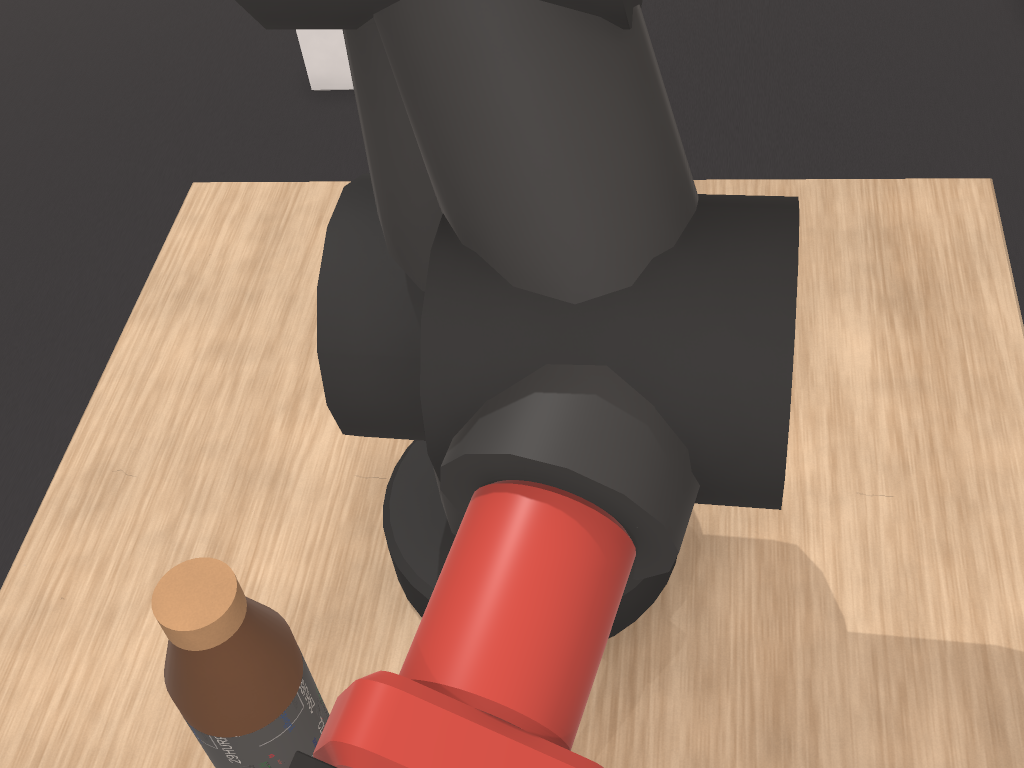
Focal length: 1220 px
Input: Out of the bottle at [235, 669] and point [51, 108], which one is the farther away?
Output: point [51, 108]
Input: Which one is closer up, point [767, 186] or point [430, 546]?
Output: point [430, 546]
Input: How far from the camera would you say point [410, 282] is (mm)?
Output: 443 mm
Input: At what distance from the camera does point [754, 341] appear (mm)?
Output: 370 mm
